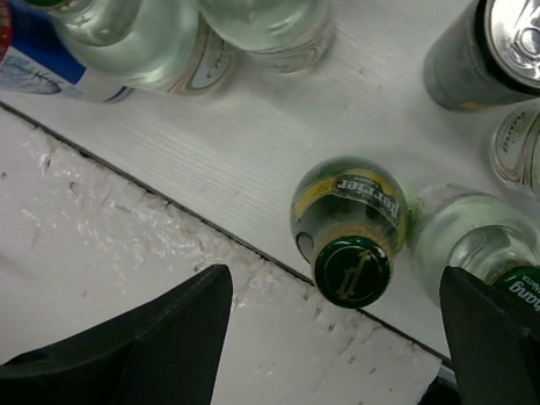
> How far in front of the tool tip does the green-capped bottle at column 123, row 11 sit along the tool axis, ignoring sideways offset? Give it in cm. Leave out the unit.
9.8
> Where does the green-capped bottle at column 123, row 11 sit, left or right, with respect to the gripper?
left
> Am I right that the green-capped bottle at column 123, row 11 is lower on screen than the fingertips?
no
